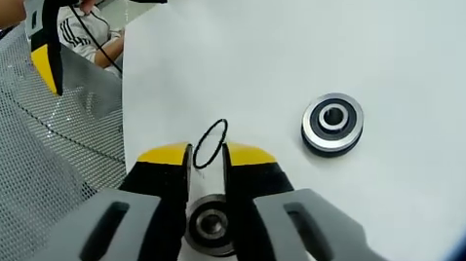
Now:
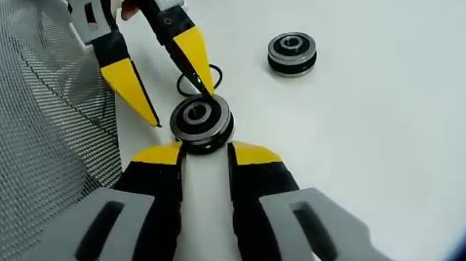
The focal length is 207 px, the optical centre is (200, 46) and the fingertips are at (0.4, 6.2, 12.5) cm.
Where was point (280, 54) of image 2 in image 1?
[320, 135]
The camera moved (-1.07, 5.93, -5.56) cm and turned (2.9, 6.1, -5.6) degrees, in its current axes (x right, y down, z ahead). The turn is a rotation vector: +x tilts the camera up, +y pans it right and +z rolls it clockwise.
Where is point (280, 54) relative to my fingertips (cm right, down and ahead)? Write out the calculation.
Match in image 1: (320, 135)
Lens distortion: too large to triangulate
Depth by eye ≈ 16.2 cm
Right of the camera ≈ 6.6 cm
Down from the camera ≈ 0.6 cm
From the fingertips = (right, down, depth) - fingertips = (6.6, 0.6, 16.2) - (0.4, 6.2, 12.5) = (6.2, -5.6, 3.7) cm
Would closing now pinch that exact spot? no
